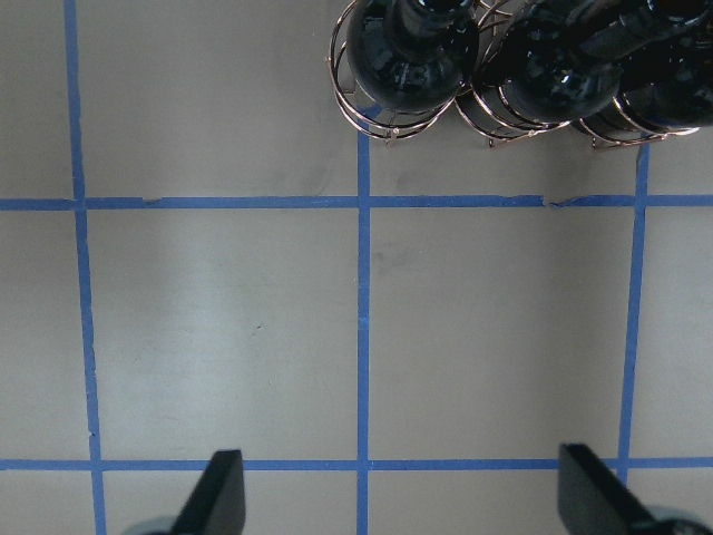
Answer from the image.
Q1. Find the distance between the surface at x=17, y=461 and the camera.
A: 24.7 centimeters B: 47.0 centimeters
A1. B

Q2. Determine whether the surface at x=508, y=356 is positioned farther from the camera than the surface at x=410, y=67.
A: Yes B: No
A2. A

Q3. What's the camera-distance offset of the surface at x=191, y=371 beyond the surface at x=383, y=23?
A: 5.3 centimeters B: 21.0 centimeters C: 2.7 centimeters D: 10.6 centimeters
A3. B

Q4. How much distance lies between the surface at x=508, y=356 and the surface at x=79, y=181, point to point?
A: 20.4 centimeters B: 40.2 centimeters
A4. B

